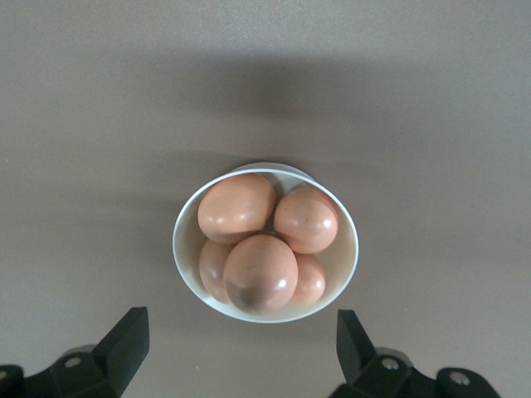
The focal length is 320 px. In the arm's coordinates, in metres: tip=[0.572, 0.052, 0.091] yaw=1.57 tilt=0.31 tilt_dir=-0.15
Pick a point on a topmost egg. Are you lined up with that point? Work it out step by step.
Topmost egg: at (236, 206)
Spot straight below the gripper: (249, 296)
Offset right in the picture ≈ -0.009 m
Offset up in the picture ≈ 0.040 m
Picture right, in the arm's axes = (cos(yaw), sin(yaw)) = (cos(1.57), sin(1.57)) = (0.001, 1.000)
Picture up, in the arm's axes = (-sin(yaw), cos(yaw)) = (-1.000, 0.001)
Move = offset right × picture right + offset up × picture up = -0.009 × (0.001, 1.000) + 0.040 × (-1.000, 0.001) = (-0.040, -0.009) m
New position = tip + move = (0.572, 0.052) + (-0.040, -0.009) = (0.532, 0.043) m
Length of the move = √((-0.040)² + (-0.009)²) = 0.041 m
Lined up (within 0.02 m)? 0.041 ≥ 0.02, so no
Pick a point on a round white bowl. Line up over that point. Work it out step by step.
Round white bowl: at (338, 259)
Spot straight below the gripper: (249, 296)
Offset right in the picture ≈ 0.057 m
Offset up in the picture ≈ -0.005 m (as if seen from straight overhead; perspective puts the point's pixel above the landing spot)
Picture right, in the arm's axes = (cos(yaw), sin(yaw)) = (cos(1.57), sin(1.57)) = (0.001, 1.000)
Picture up, in the arm's axes = (-sin(yaw), cos(yaw)) = (-1.000, 0.001)
Move = offset right × picture right + offset up × picture up = 0.057 × (0.001, 1.000) + (-0.005) × (-1.000, 0.001) = (0.005, 0.057) m
New position = tip + move = (0.572, 0.052) + (0.005, 0.057) = (0.577, 0.109) m
Length of the move = √(0.005² + 0.057²) = 0.057 m
Lined up before the move (within 0.02 m)? 0.057 ≥ 0.02, so no
